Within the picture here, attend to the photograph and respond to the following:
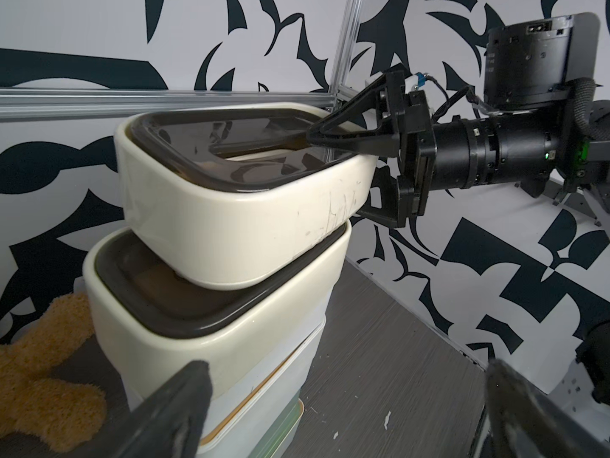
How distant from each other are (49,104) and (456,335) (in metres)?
0.998

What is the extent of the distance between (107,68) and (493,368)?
61.6 centimetres

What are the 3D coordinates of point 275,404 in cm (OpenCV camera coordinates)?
(-3.1, 18.4, 33.5)

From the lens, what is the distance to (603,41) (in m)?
0.427

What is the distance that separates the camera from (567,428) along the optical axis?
0.196 ft

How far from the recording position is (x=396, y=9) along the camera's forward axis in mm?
671

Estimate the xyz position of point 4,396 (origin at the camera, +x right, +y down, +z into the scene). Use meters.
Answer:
(-0.412, 0.216, 0.464)

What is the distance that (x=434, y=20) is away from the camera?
61.6 cm

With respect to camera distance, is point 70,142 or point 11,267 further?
point 11,267

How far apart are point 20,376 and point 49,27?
46.3 centimetres

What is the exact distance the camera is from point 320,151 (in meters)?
0.219

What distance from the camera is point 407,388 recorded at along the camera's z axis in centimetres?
63.5

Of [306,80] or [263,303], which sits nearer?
[263,303]

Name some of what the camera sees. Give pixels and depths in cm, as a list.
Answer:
- teddy bear (9, 383): 47.0 cm

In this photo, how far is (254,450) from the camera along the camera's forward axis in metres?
0.358

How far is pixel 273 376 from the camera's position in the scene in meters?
0.290

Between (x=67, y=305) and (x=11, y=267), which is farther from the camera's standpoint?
(x=11, y=267)

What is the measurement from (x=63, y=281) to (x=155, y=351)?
1.984ft
